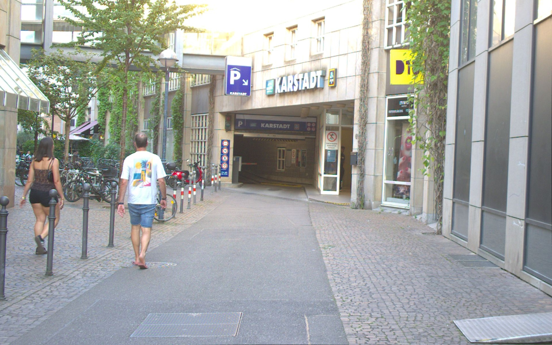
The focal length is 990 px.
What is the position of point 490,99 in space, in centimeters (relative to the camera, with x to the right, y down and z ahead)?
(331, -106, 1505)

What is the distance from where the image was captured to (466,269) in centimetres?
1320

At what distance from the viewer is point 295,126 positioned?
4305 cm

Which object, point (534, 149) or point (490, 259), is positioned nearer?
point (534, 149)

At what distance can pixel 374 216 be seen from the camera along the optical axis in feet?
82.1

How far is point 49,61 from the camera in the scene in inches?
1356

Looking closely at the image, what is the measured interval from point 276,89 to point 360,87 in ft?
24.0

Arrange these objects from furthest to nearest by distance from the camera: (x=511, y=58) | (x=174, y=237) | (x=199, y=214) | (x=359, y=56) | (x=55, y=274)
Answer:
(x=359, y=56) → (x=199, y=214) → (x=174, y=237) → (x=511, y=58) → (x=55, y=274)

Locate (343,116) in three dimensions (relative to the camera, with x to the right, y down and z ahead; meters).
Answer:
(2.48, -1.86, 35.27)

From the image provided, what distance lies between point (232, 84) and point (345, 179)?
368 inches

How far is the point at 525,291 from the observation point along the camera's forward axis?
1118cm

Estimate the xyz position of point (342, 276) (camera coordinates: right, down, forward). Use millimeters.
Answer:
(863, 1353, 12495)

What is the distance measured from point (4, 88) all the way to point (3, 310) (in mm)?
10517

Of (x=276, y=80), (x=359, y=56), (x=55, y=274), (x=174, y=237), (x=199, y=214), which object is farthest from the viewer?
(x=276, y=80)

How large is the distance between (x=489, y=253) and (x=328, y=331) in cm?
678

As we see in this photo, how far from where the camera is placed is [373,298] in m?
10.5

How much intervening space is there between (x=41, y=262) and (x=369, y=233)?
7650mm

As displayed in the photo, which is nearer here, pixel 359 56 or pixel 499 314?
pixel 499 314

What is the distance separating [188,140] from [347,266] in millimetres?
35131

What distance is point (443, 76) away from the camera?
19.3 meters

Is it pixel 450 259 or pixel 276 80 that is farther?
pixel 276 80

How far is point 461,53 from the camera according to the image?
18424 mm

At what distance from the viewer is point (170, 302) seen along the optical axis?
33.4ft
